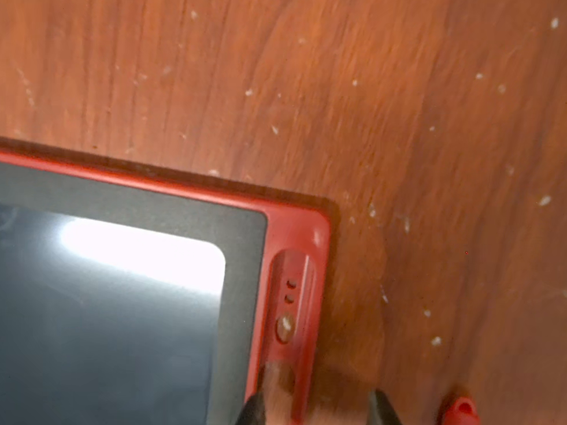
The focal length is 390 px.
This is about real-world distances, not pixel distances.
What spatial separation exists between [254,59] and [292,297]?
5.3cm

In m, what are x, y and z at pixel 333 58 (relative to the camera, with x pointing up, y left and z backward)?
(0.031, -0.011, -0.082)

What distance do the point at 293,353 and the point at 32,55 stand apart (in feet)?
0.292

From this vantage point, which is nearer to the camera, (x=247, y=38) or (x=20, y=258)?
(x=247, y=38)

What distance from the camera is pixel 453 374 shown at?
0.097 metres

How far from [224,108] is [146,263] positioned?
4.1 centimetres

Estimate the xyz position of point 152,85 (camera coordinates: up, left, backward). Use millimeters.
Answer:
(27, 29, -90)

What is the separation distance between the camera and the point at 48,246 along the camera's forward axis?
103 millimetres

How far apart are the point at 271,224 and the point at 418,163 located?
0.036m

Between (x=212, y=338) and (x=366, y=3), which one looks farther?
(x=212, y=338)

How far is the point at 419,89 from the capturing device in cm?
8.1

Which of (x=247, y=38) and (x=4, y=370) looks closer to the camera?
(x=247, y=38)

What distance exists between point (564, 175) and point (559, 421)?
2.42 inches

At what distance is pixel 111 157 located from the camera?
9.6 centimetres

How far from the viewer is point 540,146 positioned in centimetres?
8.0

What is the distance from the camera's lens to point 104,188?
0.317ft

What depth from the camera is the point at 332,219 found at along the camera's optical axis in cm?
9.2

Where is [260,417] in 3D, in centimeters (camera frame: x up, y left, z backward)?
(-4.0, 0.4, -8.5)

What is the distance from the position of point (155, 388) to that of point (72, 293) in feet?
0.102

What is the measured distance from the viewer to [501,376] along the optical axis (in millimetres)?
95

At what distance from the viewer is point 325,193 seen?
9.0 cm
